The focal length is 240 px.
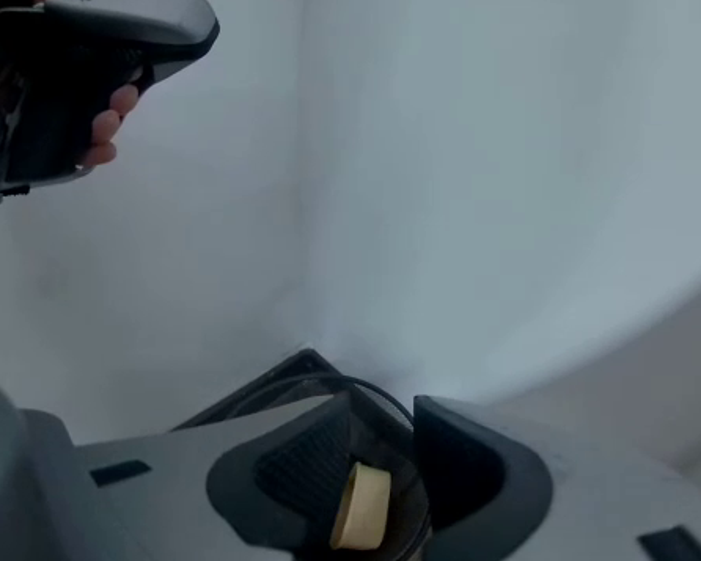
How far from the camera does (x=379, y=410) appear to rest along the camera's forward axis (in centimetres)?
44.1

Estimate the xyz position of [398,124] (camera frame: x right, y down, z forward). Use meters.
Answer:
(0.042, -0.145, 0.193)

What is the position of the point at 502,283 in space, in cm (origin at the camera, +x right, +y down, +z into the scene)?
(12.8, 0.3, 17.8)

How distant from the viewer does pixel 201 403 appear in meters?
0.419

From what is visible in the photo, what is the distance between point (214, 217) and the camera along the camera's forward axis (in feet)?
0.998

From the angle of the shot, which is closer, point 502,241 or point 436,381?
point 502,241

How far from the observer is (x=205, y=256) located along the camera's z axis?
12.55 inches

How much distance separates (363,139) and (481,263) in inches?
6.85

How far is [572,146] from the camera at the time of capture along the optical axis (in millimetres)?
101

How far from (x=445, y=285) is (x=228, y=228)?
29.9 centimetres

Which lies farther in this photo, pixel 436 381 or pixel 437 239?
pixel 436 381

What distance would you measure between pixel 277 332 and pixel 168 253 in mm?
256

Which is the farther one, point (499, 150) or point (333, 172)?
point (333, 172)

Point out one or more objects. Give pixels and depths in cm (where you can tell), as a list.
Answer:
- dark trash bin [390, 432]: 43.7 cm
- yellow container [360, 506]

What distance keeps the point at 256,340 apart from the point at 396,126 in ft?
1.405

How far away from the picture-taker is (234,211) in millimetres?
318

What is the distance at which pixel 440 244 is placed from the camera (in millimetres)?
209

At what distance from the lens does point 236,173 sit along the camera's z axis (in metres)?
0.294
